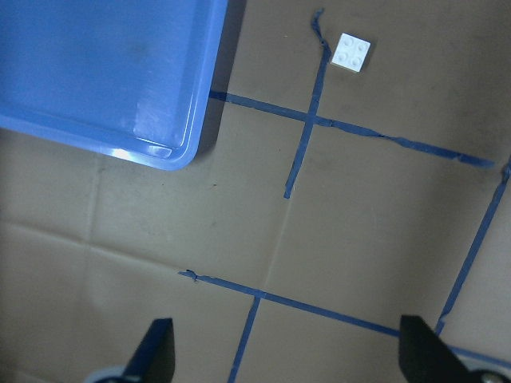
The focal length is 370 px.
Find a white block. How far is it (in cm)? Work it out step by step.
Location: (352, 49)
Opposite edges: (337, 47), (364, 58)
Size in pixels = sqrt((364 - 337)**2 + (58 - 47)**2) = 29 px
True size ~ 3.2 cm
Distance from the camera = focal length * true size / size in pixels = 370 * 3.2 / 29 = 40.8 cm
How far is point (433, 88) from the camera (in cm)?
41.7
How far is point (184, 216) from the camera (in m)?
0.485
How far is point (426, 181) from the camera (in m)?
0.443
